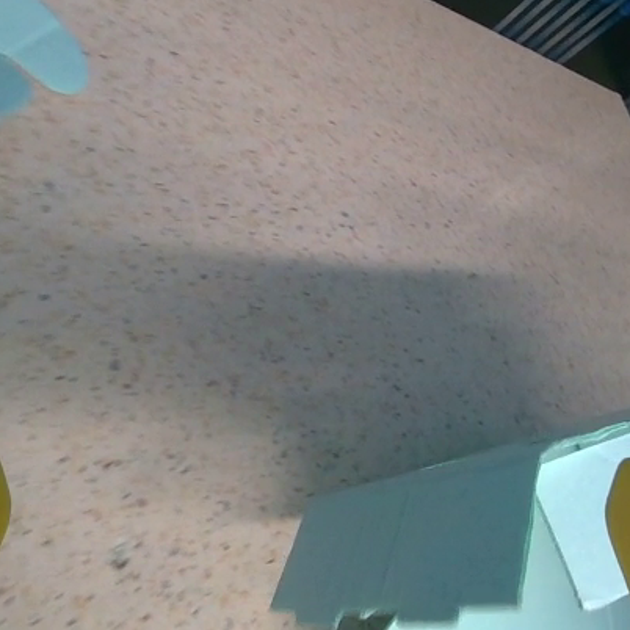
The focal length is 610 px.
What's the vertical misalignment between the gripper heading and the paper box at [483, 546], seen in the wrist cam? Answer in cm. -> down 5.3
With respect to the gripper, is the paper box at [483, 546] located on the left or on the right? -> right
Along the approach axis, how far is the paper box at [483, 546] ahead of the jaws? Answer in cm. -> 3.2
